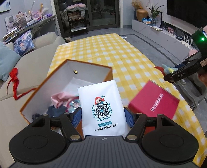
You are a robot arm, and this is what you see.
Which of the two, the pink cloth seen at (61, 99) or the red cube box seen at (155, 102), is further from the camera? the pink cloth
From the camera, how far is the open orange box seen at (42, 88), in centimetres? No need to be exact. approximately 30 cm
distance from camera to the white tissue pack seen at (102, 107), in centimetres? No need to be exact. approximately 13 cm
